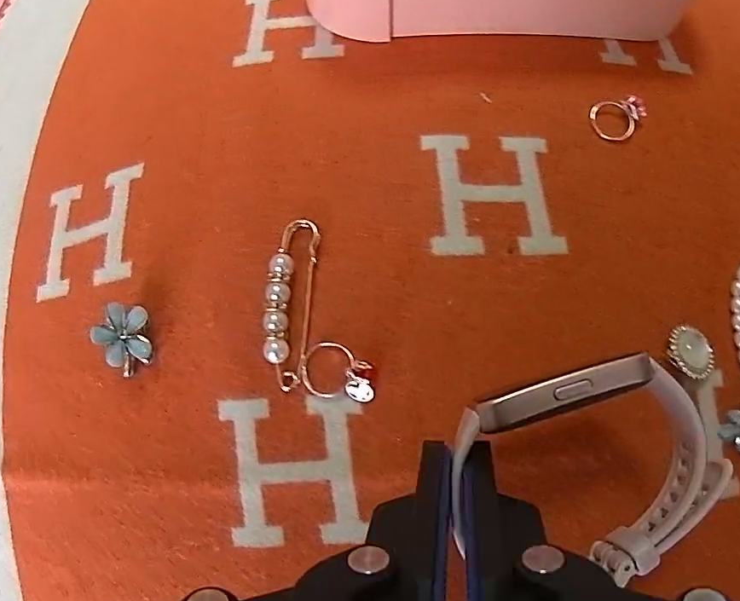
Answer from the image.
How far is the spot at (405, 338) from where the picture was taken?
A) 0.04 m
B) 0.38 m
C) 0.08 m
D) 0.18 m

D)

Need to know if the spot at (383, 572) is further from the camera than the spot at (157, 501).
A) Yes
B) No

B)

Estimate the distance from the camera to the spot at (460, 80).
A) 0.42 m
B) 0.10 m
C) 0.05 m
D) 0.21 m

D)

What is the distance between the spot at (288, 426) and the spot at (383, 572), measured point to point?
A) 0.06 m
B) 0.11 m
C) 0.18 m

B)

